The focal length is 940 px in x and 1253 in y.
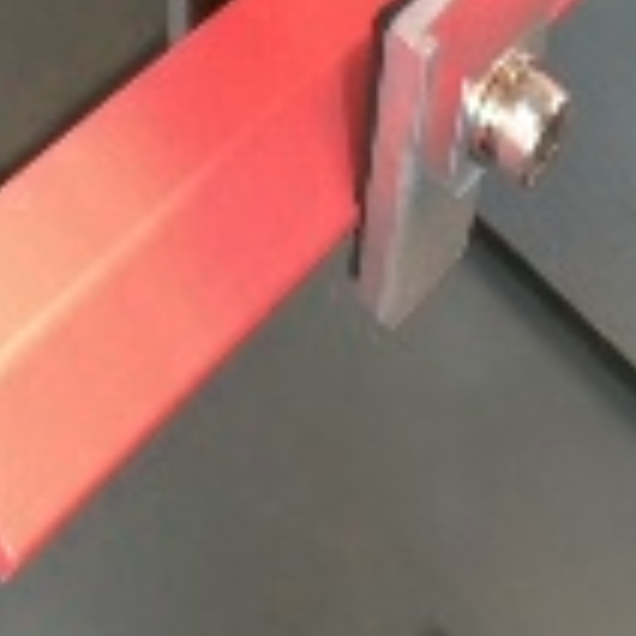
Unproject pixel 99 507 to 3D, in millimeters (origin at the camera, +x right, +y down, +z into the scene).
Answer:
(-72, 47, 304)

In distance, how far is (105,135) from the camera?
0.125m

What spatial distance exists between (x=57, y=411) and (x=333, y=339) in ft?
0.762

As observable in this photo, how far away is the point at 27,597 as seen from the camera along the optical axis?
28.8cm

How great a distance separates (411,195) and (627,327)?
0.229m

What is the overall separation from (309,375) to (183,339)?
210 millimetres

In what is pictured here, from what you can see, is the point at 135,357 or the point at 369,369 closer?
the point at 135,357

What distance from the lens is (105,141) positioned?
125 mm

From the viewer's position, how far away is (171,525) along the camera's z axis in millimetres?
304

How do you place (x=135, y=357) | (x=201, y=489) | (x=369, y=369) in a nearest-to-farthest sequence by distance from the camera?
(x=135, y=357) < (x=201, y=489) < (x=369, y=369)

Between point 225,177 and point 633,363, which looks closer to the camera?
point 225,177

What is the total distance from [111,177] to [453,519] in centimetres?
21.8

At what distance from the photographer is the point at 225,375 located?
331 millimetres

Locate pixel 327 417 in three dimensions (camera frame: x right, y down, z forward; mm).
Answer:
(3, 26, 329)

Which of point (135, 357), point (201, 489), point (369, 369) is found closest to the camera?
point (135, 357)

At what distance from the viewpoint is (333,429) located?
0.327 metres

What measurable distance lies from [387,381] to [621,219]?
9.3cm

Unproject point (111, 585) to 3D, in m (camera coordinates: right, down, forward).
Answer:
(-0.066, 0.064, 0.293)

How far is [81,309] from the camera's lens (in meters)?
0.112

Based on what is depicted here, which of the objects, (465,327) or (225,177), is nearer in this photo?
(225,177)

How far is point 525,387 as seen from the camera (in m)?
0.343

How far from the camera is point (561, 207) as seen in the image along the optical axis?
350 mm

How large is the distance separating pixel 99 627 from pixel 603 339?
0.650 ft
